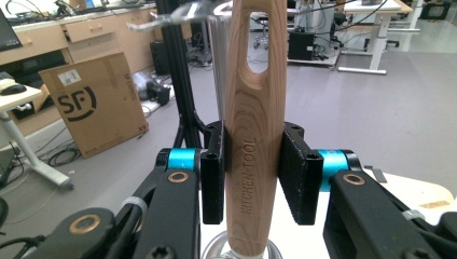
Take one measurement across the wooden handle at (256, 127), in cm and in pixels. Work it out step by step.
True size ≈ 2.3 cm
Edges: (225, 126), (282, 129)
Size in pixels = √((282 - 225)² + (129 - 126)²) = 57 px
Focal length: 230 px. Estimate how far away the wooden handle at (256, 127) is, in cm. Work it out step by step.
Depth = focal length · true size / size in pixels = 230 · 2.3 / 57 = 9.3 cm
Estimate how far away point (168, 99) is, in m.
2.315
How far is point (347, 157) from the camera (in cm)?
8.5
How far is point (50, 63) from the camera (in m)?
2.108
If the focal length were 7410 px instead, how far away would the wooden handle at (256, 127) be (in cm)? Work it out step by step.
Depth = focal length · true size / size in pixels = 7410 · 2.3 / 57 = 299.0 cm
